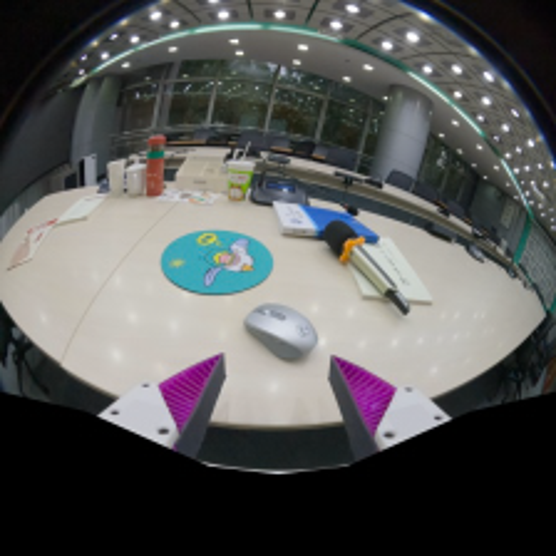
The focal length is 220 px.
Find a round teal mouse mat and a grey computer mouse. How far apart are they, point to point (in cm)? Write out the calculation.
Round teal mouse mat: pixel (219, 259), depth: about 40.1 cm
Grey computer mouse: pixel (281, 328), depth: about 26.1 cm
Gap in the image plane: about 15.1 cm
Depth gap = 40.1 - 26.1 = 14.0 cm
Distance = sqrt(gap in the image plane^2 + depth gap^2) = sqrt(15.1^2 + 14.0^2) = 20.6 cm
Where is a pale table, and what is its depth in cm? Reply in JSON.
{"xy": [100, 299], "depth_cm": 26.1}
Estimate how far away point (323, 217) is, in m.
0.63
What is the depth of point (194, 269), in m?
0.37
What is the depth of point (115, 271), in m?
0.32
